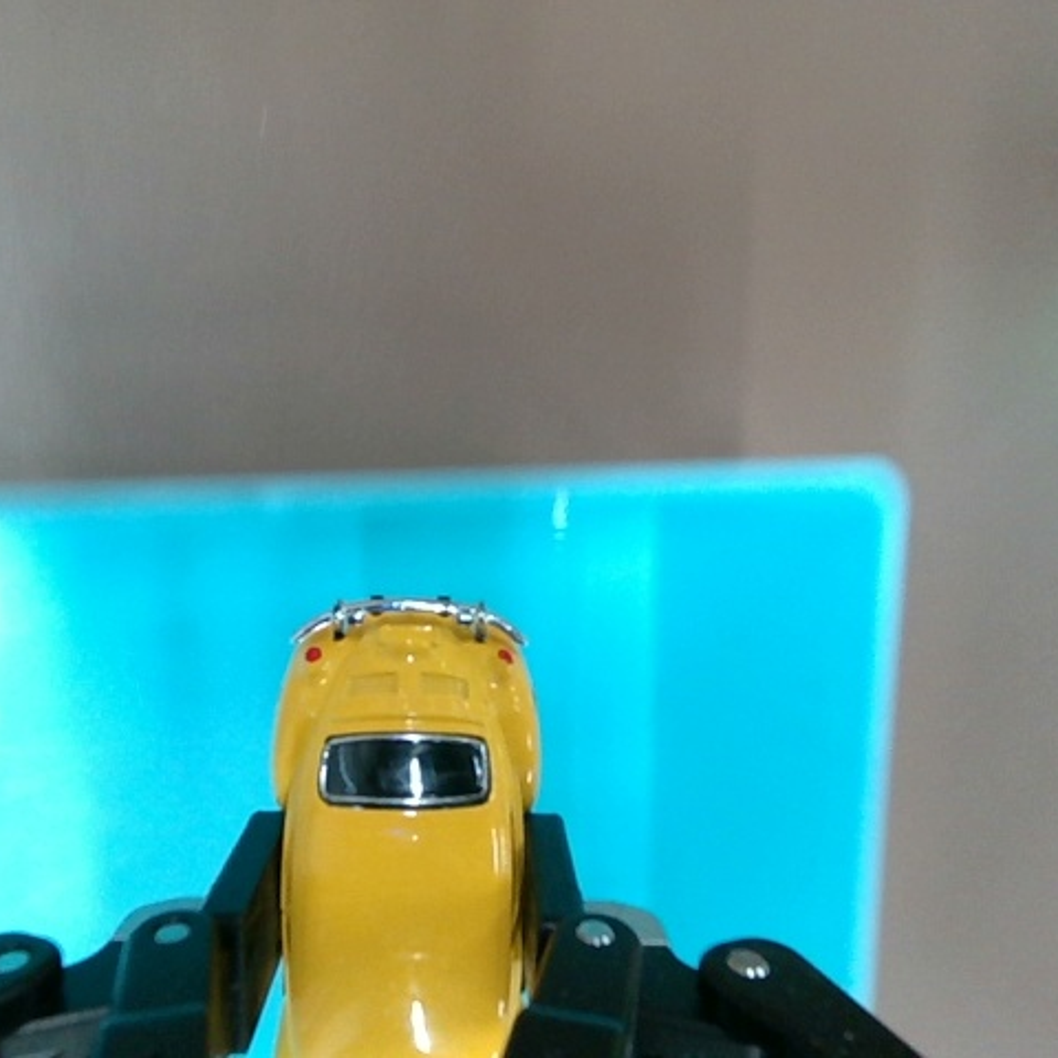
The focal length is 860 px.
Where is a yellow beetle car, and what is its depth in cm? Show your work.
Position in the image: (404, 728)
Edges: (285, 827), (523, 827)
Size in the image = 523 - 285 = 238 px
True size ~ 3.8 cm
Distance from the camera = focal length * true size / size in the image = 860 * 3.8 / 238 = 13.7 cm
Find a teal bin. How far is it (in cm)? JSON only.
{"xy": [14, 693], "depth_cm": 23.6}
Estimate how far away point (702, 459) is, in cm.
31.3
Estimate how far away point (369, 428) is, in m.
0.27
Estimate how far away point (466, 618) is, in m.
0.16
